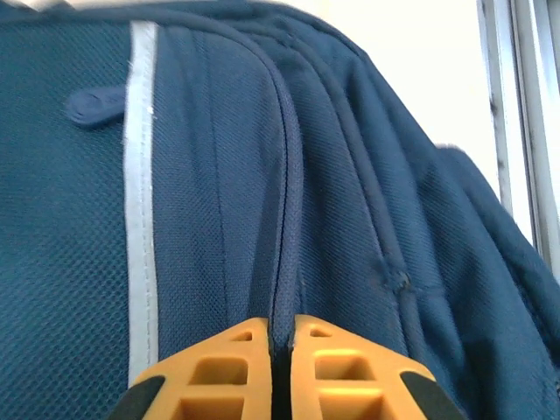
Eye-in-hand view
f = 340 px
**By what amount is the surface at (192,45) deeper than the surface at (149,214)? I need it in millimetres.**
27mm.

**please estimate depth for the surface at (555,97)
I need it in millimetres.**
205mm.

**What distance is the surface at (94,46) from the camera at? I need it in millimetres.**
124mm.

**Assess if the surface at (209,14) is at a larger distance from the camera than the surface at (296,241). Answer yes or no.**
Yes.

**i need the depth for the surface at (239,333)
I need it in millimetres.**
79mm.

